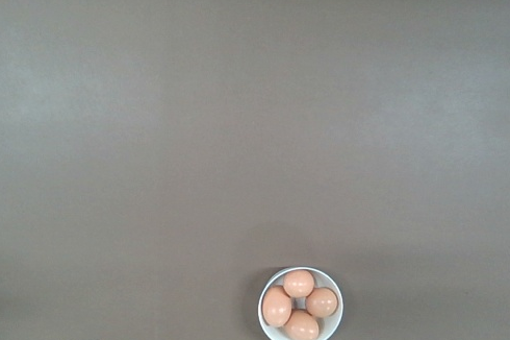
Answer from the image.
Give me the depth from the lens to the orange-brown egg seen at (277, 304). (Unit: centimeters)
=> Its depth is about 55 cm.
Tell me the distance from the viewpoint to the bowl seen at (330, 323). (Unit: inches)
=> Close to 22 in.
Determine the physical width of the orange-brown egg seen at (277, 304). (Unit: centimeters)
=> I'd say 4 cm.
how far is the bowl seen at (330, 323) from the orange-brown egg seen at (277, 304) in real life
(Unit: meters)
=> Straight line: 0.08 m.
